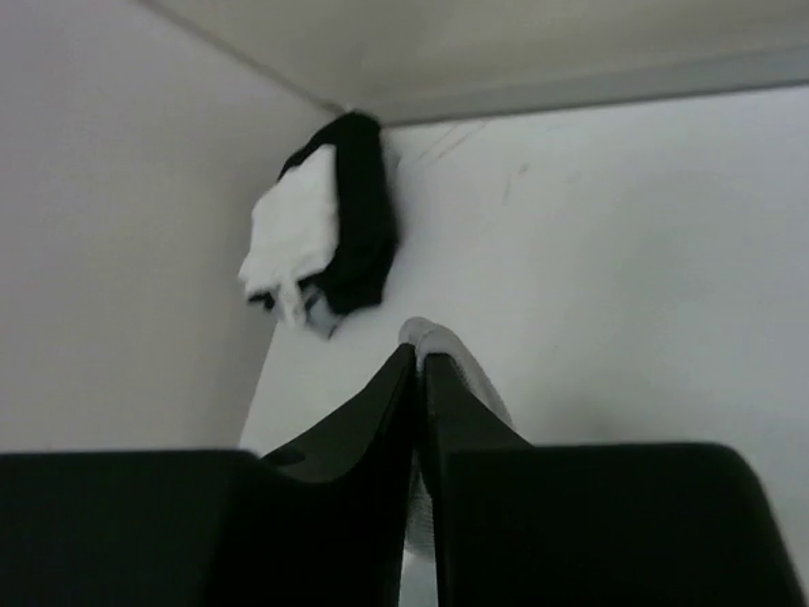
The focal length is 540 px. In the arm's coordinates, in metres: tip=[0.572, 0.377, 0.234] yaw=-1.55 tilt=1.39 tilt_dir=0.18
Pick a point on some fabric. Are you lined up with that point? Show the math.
Fabric: at (295, 232)
Spot straight below the gripper: (693, 441)
Gap right in the image ~ -0.287 m
Gap up in the image ~ 0.219 m
Image right, in the arm's axes = (cos(yaw), sin(yaw)) = (cos(-1.55), sin(-1.55)) = (0.021, -1.000)
Image up, in the arm's axes = (-sin(yaw), cos(yaw)) = (1.000, 0.021)
Move = gap right * image right + gap up * image up = -0.287 * (0.021, -1.000) + 0.219 * (1.000, 0.021) = (0.213, 0.292) m
Target = tip + move = (0.572, 0.377) + (0.213, 0.292) = (0.785, 0.669) m
Distance to move = sqrt(0.213**2 + 0.292**2) = 0.361 m
Lined up (within 0.02 m)? 0.361 >= 0.02, so no
